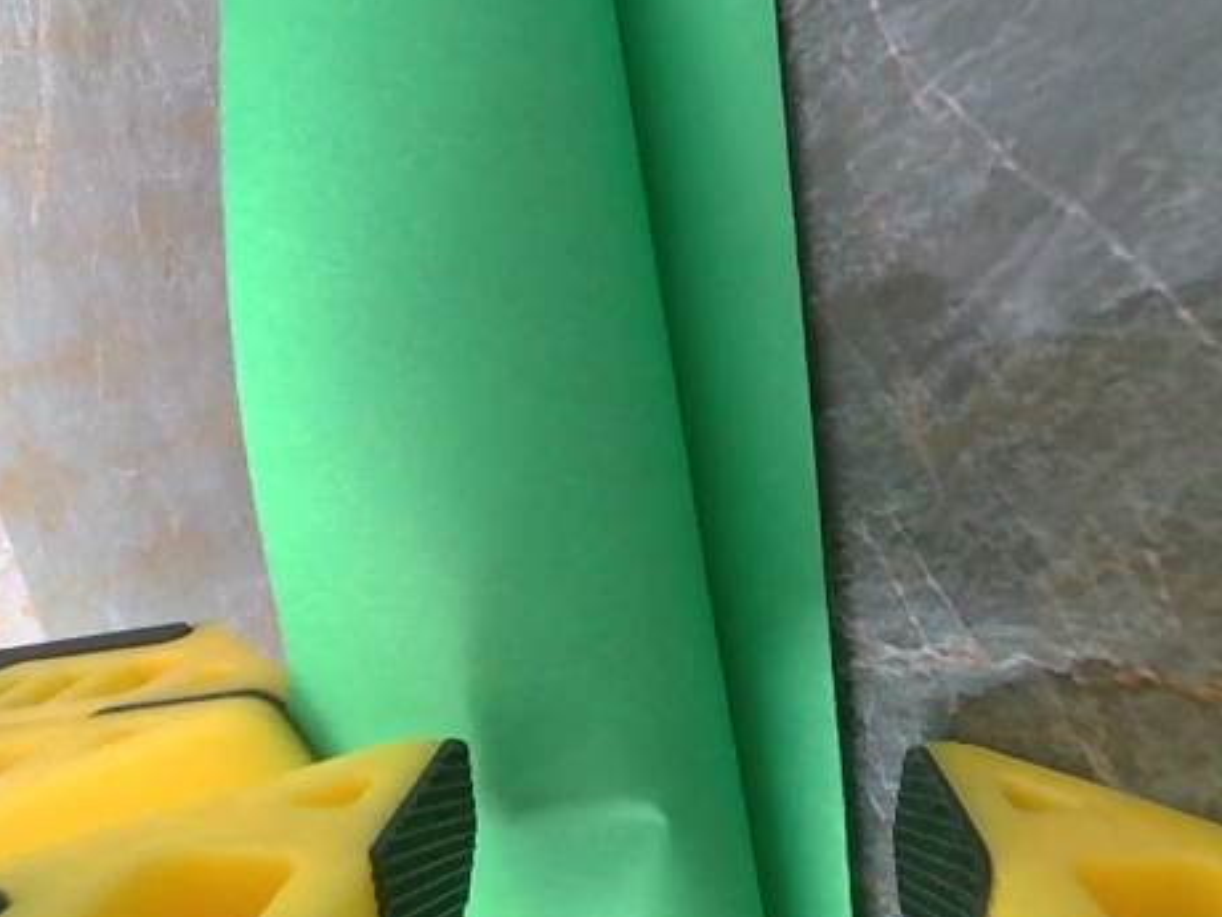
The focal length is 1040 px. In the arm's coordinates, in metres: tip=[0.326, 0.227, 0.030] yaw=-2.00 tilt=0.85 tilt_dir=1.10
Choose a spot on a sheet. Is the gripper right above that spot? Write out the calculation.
Sheet: pixel (490, 434)
Going straight down, the gripper lands at: (687, 786)
Gap right in the picture ≈ -0.016 m
Gap up in the picture ≈ 0.032 m
Picture right, in the arm's axes = (cos(yaw), sin(yaw)) = (cos(-2.00), sin(-2.00)) = (-0.416, -0.909)
Picture up, in the arm's axes = (-sin(yaw), cos(yaw)) = (0.909, -0.416)
Move = gap right × picture right + gap up × picture up = -0.016 × (-0.416, -0.909) + 0.032 × (0.909, -0.416) = (0.036, 0.001) m
Goal = tip + move = (0.326, 0.227) + (0.036, 0.001) = (0.362, 0.228) m
Length of the move = √(0.036² + 0.001²) = 0.036 m
Lined up (within 0.02 m)? 0.036 ≥ 0.02, so no
